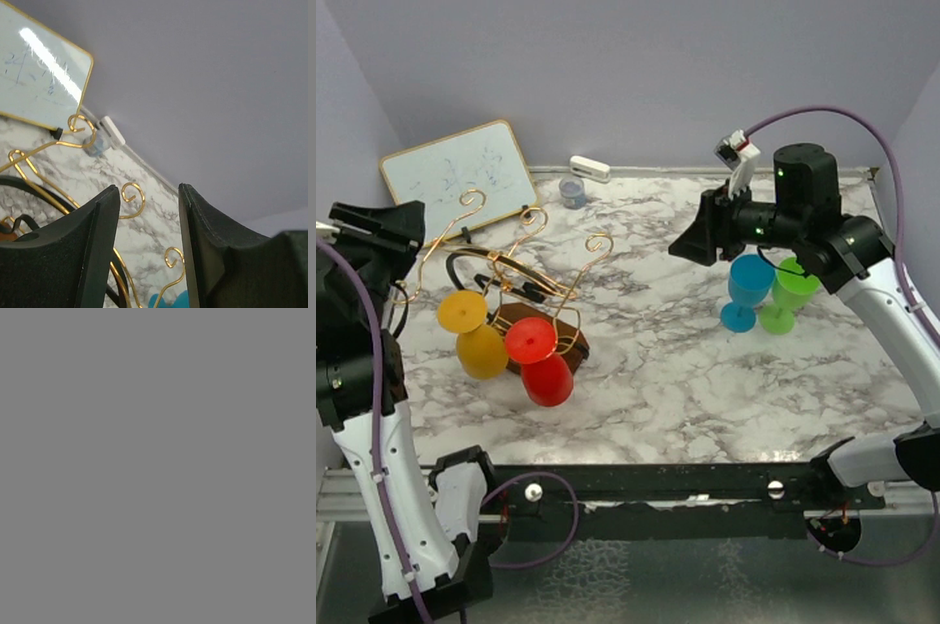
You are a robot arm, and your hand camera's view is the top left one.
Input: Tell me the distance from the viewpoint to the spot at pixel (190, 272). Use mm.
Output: 96 mm
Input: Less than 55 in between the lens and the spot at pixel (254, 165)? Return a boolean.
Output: true
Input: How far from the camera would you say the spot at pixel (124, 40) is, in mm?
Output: 613 mm
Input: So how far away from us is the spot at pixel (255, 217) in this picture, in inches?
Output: 42.9 in
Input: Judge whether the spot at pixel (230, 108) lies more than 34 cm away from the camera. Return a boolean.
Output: true
